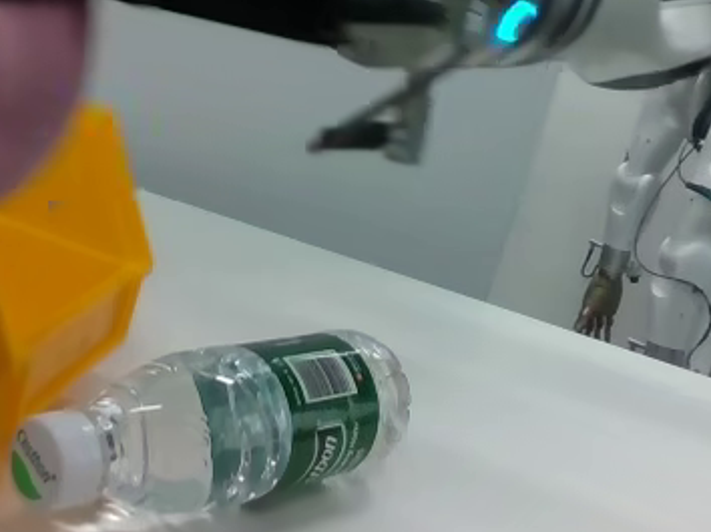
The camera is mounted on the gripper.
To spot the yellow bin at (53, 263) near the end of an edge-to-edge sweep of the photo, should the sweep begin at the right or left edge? Right.
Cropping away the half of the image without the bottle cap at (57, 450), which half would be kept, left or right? Left.
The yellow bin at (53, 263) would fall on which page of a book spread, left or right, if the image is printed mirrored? Right.
